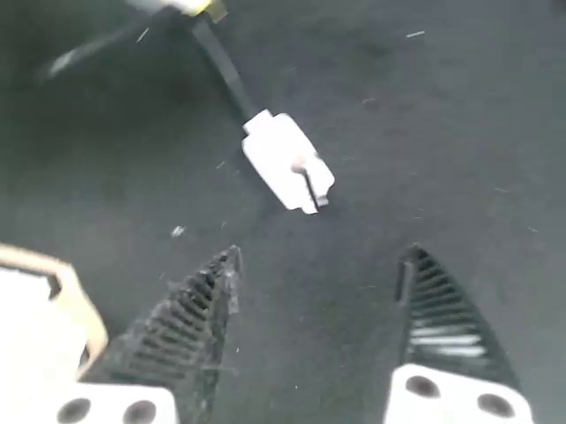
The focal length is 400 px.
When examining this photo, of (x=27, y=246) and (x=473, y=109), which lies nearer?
(x=27, y=246)

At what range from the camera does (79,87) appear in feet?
0.695

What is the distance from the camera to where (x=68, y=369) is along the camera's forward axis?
258 millimetres

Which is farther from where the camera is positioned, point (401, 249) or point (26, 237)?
point (401, 249)

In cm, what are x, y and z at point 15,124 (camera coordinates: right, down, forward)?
(-13.8, -4.3, 21.1)

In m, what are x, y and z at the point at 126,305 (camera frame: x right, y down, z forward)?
(-0.097, 0.063, 0.256)

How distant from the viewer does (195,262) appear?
0.841 ft

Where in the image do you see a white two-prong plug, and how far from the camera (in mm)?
(287,163), 245 mm

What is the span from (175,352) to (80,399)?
0.80 inches

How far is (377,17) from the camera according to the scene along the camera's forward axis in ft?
0.753

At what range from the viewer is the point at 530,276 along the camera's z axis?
0.320 meters

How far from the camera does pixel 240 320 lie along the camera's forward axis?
0.905ft

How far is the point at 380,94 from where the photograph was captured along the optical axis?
245 millimetres

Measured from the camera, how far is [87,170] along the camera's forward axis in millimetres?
226

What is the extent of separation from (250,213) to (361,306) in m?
0.114

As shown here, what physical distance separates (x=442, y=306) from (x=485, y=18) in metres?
0.218

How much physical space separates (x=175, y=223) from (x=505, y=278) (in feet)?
0.837

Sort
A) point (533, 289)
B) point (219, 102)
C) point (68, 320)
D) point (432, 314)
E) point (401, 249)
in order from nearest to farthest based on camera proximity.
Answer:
point (432, 314) → point (219, 102) → point (68, 320) → point (401, 249) → point (533, 289)

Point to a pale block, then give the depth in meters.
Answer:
(35,309), 0.244 meters
